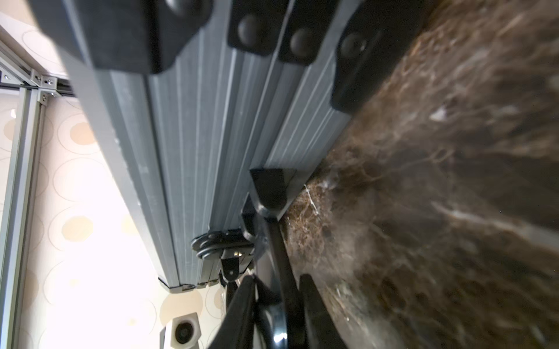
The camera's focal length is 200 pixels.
From where the picture was taken, the round latch at <211, 245> is about 12.3 cm away.
I need to move sideways to line up with the round latch at <211, 245>, and the move is 4.2 cm left.
